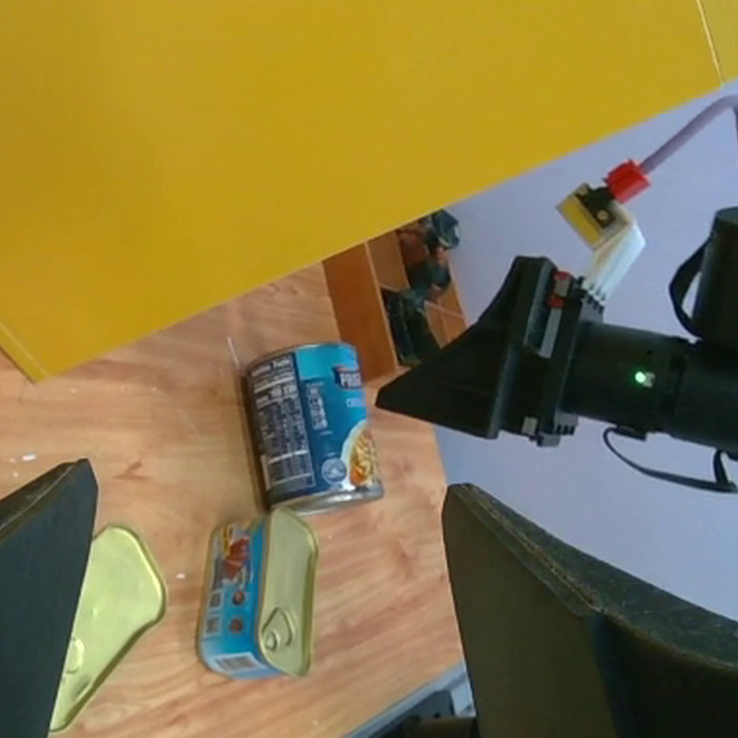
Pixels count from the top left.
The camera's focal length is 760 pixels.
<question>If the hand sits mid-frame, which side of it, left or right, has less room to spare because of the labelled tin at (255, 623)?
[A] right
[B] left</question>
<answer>[B] left</answer>
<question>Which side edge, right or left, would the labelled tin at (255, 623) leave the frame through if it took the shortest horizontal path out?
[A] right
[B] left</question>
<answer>[B] left</answer>
